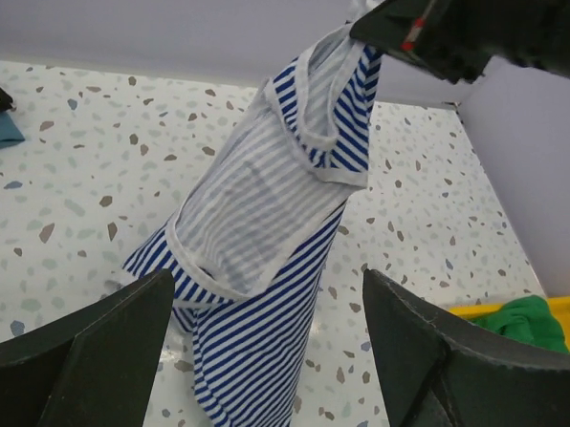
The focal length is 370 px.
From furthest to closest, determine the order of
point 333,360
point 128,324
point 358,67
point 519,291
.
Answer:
point 519,291
point 333,360
point 358,67
point 128,324

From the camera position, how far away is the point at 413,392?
0.301 ft

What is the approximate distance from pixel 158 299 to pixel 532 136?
881 millimetres

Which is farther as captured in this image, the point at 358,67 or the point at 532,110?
the point at 532,110

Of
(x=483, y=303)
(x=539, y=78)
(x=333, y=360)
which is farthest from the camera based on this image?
(x=539, y=78)

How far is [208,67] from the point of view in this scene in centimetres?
67.2

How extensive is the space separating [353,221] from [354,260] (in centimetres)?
7.2

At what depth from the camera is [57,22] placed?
54.9 cm

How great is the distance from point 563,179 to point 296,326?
2.169 feet

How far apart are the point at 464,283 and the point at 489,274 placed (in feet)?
0.22

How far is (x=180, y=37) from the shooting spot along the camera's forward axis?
0.61m

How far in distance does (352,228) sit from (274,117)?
13.13 inches

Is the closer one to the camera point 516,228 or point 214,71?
point 214,71

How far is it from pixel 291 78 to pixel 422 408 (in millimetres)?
285

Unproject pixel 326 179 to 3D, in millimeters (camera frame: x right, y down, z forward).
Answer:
(37, -31, 336)

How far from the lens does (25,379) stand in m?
0.06

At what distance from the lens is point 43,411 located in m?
0.07

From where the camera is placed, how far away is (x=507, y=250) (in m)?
0.72

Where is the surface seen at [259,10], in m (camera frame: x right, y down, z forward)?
(-0.041, -0.327, 0.597)

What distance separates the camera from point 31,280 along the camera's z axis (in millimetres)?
428

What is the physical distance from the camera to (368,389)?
0.50m

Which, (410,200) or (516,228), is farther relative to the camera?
(516,228)

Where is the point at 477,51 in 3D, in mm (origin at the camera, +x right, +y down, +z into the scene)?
(128, -108, 245)
